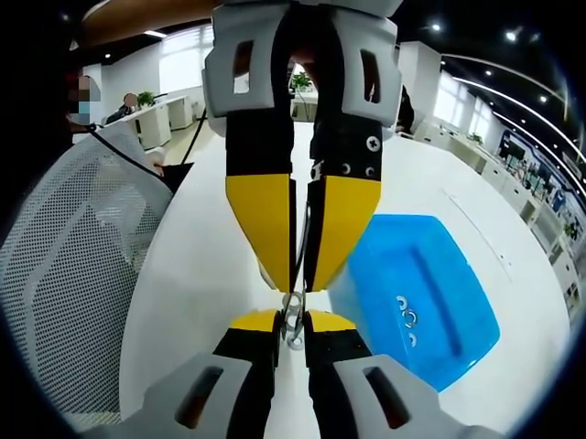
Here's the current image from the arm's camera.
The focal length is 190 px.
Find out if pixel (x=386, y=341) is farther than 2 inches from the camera yes
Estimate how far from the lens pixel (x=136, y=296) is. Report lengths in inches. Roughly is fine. 5 inches
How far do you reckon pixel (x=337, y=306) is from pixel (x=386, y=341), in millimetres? 60 millimetres
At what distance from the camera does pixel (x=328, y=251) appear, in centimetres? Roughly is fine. 8 centimetres
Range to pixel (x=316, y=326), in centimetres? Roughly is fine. 9 centimetres
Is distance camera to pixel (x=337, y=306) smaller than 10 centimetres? no
